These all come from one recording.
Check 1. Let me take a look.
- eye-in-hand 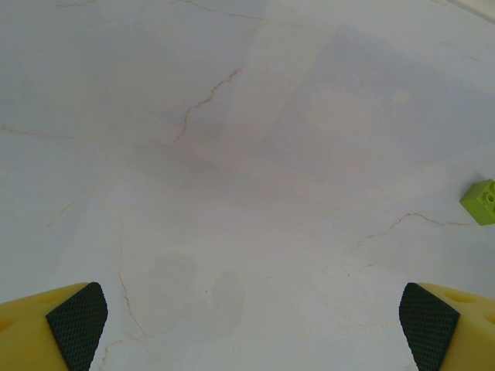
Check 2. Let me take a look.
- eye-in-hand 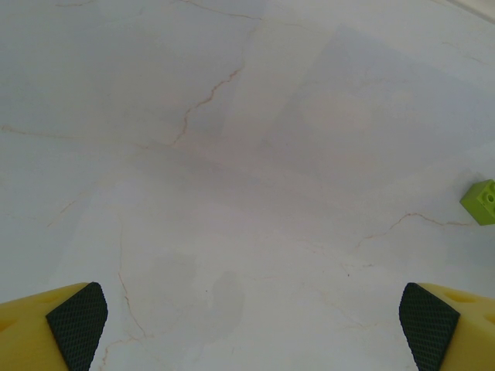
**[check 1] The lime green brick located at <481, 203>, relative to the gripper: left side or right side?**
right

